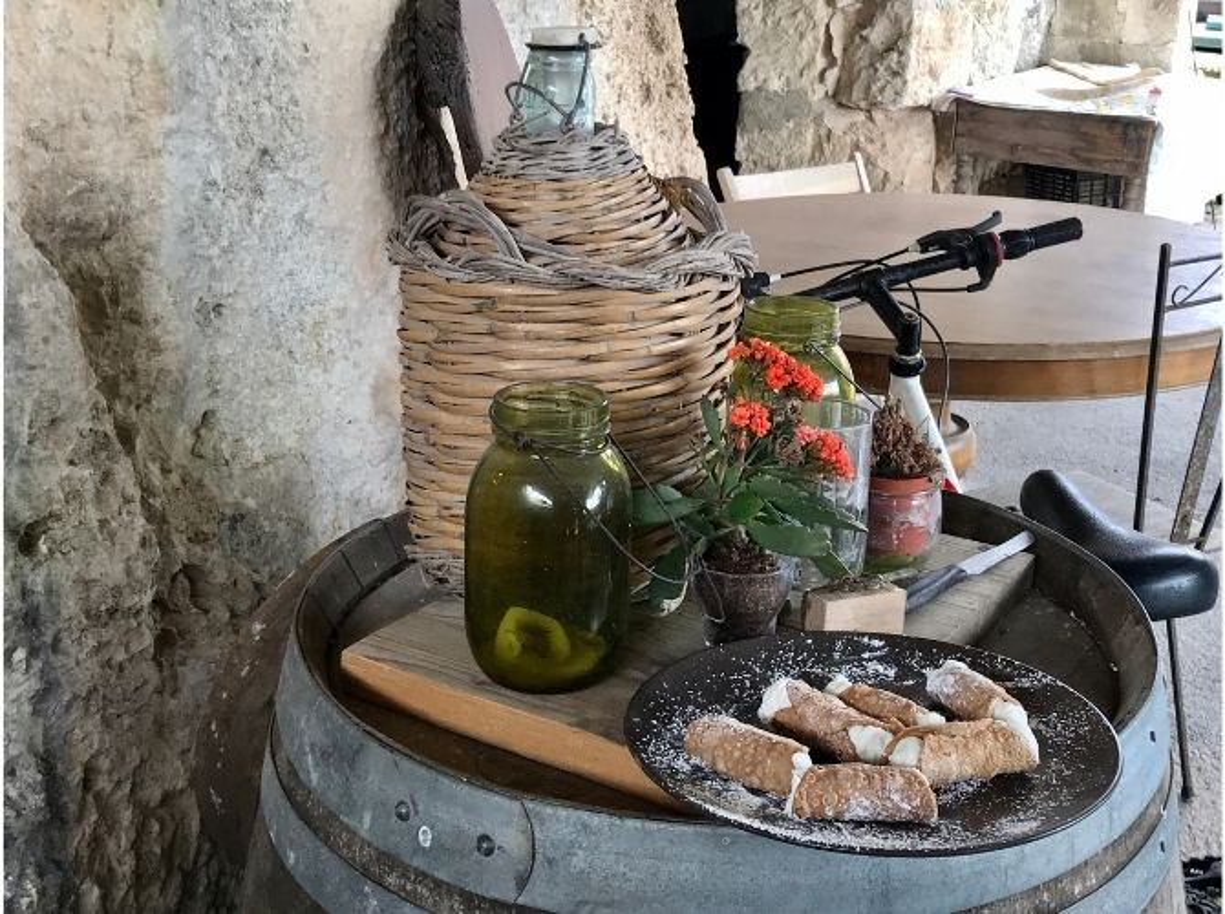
Quick sanity check: the green glass jar @ (545,540) more than 2 feet out from the camera?
Answer: yes
What's the z-distance of the wooden tray @ (598,712) from the camera in feet?
Answer: 4.6
Which has the lower depth value, the spot at (10,194) or the dark round plate @ (900,673)?
Answer: dark round plate @ (900,673)
